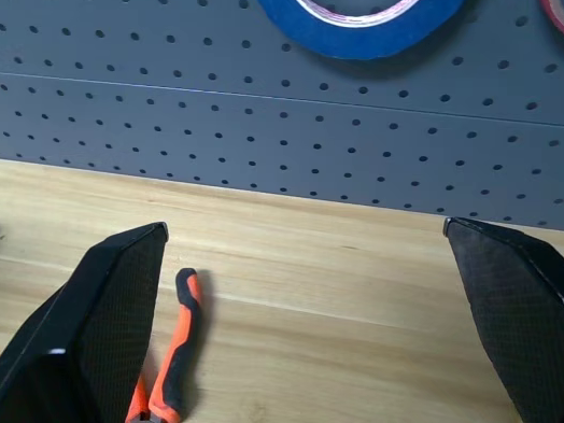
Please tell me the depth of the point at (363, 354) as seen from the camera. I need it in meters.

0.253m

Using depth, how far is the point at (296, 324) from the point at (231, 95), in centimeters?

15.9cm

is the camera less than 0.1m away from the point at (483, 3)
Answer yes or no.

No

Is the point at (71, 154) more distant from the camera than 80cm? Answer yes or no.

No

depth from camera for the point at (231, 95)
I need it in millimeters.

289mm

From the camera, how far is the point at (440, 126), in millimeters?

280mm

